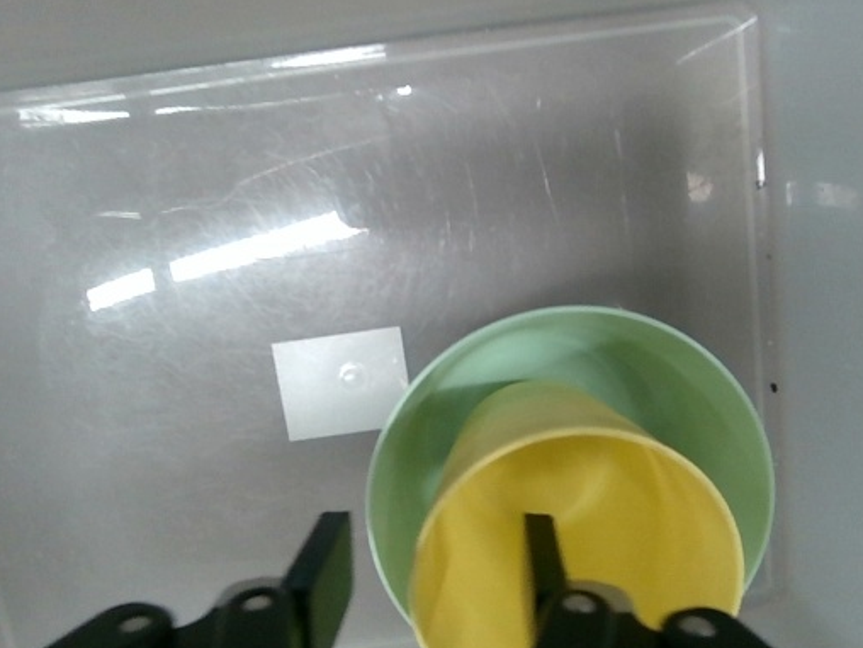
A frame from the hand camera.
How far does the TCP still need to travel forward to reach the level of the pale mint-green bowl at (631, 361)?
Approx. 6.9 centimeters.
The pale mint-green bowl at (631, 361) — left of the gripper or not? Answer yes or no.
No.
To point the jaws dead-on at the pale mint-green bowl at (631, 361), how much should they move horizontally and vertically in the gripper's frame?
Right: 6.4 centimeters, up: 4.4 centimeters.
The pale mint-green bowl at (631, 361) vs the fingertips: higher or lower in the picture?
Higher.
